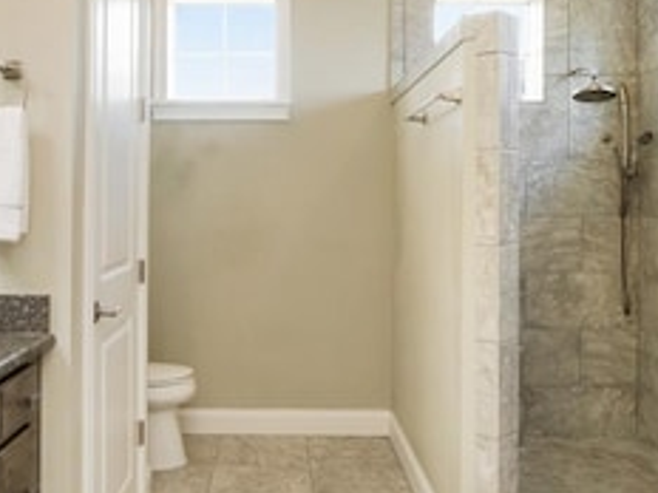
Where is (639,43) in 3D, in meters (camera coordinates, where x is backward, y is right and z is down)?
(-3.85, 1.58, -1.05)

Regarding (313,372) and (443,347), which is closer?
(443,347)

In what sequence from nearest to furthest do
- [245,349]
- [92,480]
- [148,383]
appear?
1. [92,480]
2. [148,383]
3. [245,349]

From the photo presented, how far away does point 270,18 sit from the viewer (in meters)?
3.80

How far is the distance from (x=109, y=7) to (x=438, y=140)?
1251 mm

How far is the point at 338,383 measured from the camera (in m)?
3.91

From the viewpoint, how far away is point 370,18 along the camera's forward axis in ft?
12.4

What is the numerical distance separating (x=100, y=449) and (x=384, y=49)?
2471 mm

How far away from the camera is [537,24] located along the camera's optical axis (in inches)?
153

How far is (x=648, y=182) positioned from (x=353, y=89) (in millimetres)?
1545

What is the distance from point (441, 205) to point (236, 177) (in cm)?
142

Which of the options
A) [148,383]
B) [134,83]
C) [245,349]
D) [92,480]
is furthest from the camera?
[245,349]

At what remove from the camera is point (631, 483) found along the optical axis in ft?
11.2

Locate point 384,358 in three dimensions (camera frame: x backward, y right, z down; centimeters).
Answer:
(-392, 27, 57)

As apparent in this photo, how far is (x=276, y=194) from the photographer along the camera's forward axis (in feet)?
12.5

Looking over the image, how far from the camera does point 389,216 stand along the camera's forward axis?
12.6 feet

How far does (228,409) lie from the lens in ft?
12.7

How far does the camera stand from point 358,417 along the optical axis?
3.91m

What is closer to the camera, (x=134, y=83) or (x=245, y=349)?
(x=134, y=83)

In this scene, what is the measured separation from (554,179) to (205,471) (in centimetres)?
225

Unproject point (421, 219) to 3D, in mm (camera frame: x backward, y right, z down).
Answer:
(-3102, 371, -122)

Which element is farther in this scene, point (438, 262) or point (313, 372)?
point (313, 372)

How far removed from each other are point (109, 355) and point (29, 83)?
2.95 feet
